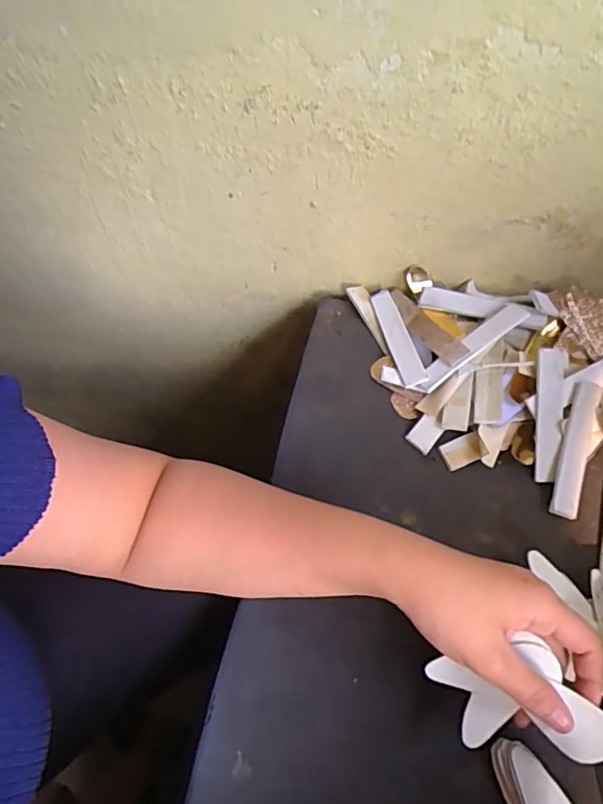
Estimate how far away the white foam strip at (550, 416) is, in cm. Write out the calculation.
Endpoints: (552, 348), (548, 483)
Actual span ≈ 10.8 cm
Apparent span = √((552 − 548)² + (483 − 348)²) = 135 px
Focal length ≈ 530 px
Distance = focal length × actual span ÷ apparent span = 530 × 10.8 ÷ 135 = 42.4 cm
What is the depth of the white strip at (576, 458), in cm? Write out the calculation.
Endpoints: (591, 382), (561, 518)
Actual span ≈ 10.9 cm
Apparent span = √((591 − 561)² + (518 − 382)²) = 139 px
Distance = focal length × actual span ÷ apparent span = 530 × 10.9 ÷ 139 = 41.6 cm
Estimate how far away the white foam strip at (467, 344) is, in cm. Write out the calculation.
Endpoints: (417, 387), (524, 306)
Actual span ≈ 11.2 cm
Apparent span = √((524 − 417)² + (387 − 306)²) = 134 px
Distance = focal length × actual span ÷ apparent span = 530 × 11.2 ÷ 134 = 44.3 cm
